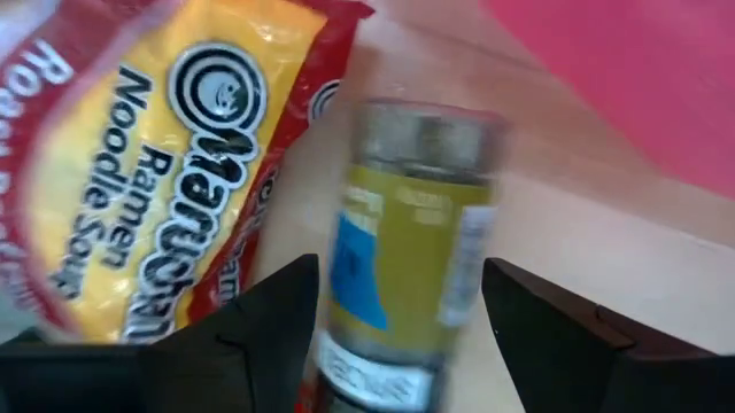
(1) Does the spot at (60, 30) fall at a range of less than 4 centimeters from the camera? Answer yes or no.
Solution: No.
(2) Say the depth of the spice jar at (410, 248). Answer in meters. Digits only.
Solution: 0.097
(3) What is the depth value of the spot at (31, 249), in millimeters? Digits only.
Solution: 103
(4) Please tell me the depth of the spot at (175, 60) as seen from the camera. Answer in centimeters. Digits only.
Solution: 8.9
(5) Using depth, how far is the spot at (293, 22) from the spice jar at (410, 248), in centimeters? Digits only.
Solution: 6.3
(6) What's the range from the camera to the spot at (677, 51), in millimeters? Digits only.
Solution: 116
